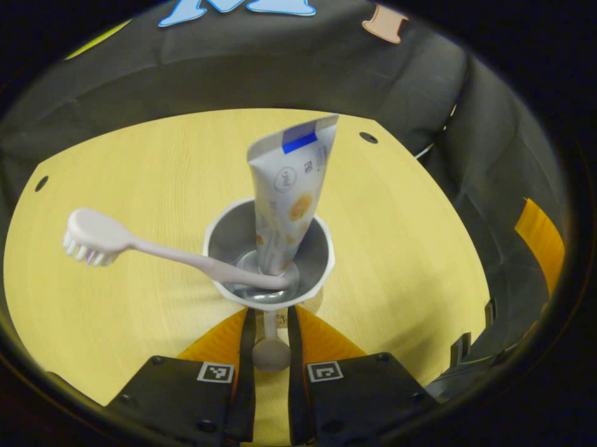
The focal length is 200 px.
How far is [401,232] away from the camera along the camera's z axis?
0.324 meters

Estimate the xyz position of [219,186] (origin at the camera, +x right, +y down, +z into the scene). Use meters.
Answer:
(-0.118, -0.065, 0.282)

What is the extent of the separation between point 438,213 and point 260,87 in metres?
0.554

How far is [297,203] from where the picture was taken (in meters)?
0.090

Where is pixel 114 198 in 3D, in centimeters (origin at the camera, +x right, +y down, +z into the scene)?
(-29.7, -5.1, 21.9)

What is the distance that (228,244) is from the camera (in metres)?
0.137

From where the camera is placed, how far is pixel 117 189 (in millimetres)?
229

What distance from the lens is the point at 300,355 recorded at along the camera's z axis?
76 millimetres

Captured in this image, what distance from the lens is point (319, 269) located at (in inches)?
4.97

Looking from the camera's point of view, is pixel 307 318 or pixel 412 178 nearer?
pixel 307 318

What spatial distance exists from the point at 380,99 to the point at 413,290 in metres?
0.588

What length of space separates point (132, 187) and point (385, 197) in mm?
456

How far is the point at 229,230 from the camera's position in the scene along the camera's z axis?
0.429ft

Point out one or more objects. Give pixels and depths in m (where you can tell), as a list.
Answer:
- pale toothbrush (122, 241)
- light wooden desktop (134, 162): 0.267 m
- white toothpaste tube (290, 193): 0.083 m
- white cup (321, 261): 0.129 m

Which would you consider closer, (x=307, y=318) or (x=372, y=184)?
(x=307, y=318)

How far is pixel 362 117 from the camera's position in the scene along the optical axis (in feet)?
1.803

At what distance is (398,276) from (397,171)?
0.296 meters

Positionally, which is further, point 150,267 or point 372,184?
point 372,184
